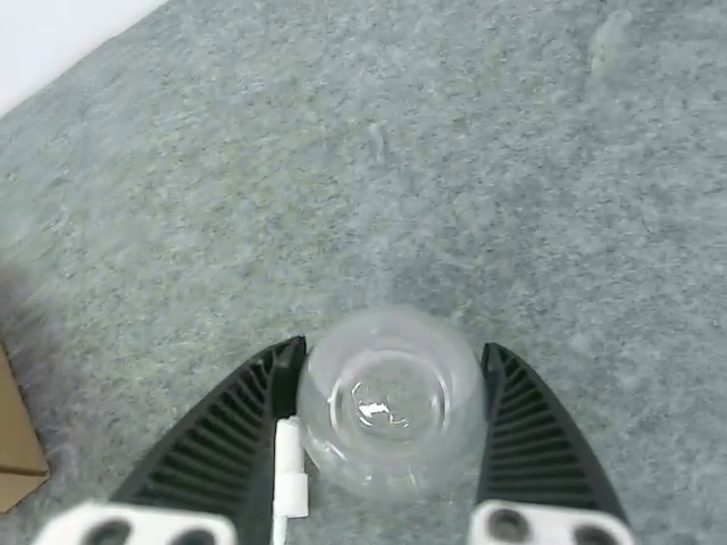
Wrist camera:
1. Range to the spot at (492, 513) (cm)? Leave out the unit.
7.6
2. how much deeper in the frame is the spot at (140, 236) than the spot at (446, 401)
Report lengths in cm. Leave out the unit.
20.4
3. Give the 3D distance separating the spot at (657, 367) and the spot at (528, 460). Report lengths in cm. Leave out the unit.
16.5
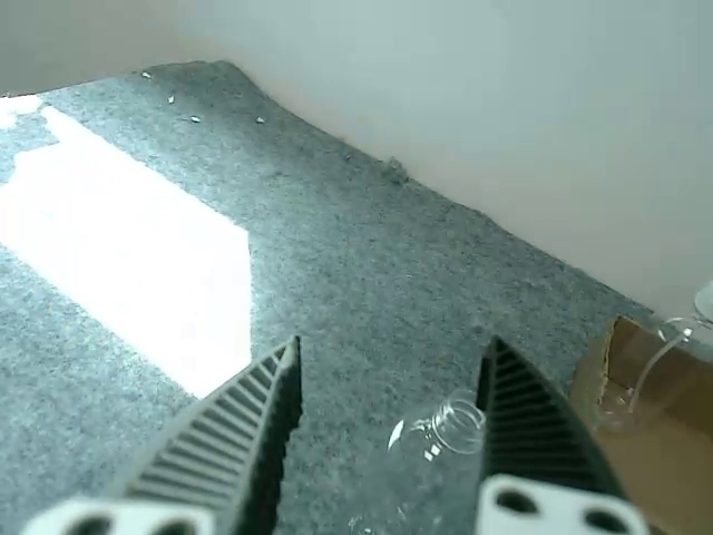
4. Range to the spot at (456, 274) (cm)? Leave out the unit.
43.3
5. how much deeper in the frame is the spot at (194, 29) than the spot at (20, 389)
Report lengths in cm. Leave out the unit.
34.2
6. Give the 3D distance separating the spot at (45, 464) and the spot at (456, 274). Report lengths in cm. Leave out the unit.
31.8
